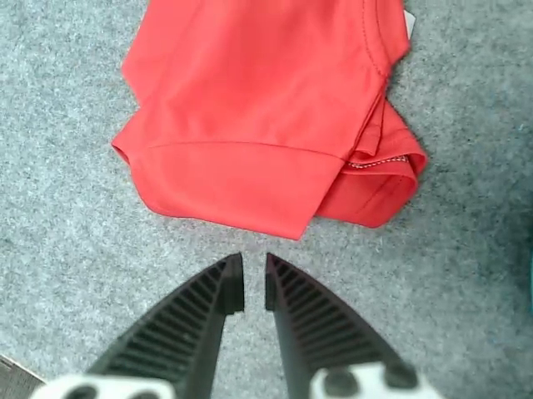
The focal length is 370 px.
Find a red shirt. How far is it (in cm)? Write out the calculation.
Location: (266, 109)
Opposite edges: (130, 119), (402, 119)
Apparent size = 402 - 130 = 272 px
Actual size ≈ 17.0 cm
Distance from the camera = focal length × actual size / apparent size = 370 × 17.0 / 272 = 23.1 cm
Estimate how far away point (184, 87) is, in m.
0.22
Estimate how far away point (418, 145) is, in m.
0.21
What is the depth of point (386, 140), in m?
0.22
